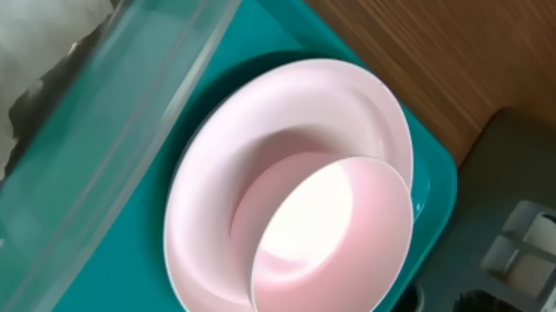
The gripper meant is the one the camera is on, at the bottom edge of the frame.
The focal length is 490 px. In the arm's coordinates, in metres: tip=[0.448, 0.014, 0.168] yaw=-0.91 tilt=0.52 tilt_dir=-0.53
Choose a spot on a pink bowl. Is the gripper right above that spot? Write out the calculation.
Pink bowl: at (321, 228)
Spot straight below the gripper: (58, 126)
Offset right in the picture ≈ 0.169 m
Offset up in the picture ≈ -0.094 m
Picture right, in the arm's axes = (cos(yaw), sin(yaw)) = (cos(-0.91), sin(-0.91)) = (0.614, -0.790)
Picture up, in the arm's axes = (-sin(yaw), cos(yaw)) = (0.790, 0.614)
Move = offset right × picture right + offset up × picture up = 0.169 × (0.614, -0.790) + (-0.094) × (0.790, 0.614) = (0.030, -0.191) m
New position = tip + move = (0.448, 0.014) + (0.030, -0.191) = (0.478, -0.177) m
Distance to move = √(0.030² + (-0.191)²) = 0.193 m
Lined up (within 0.02 m)? 0.193 ≥ 0.02, so no
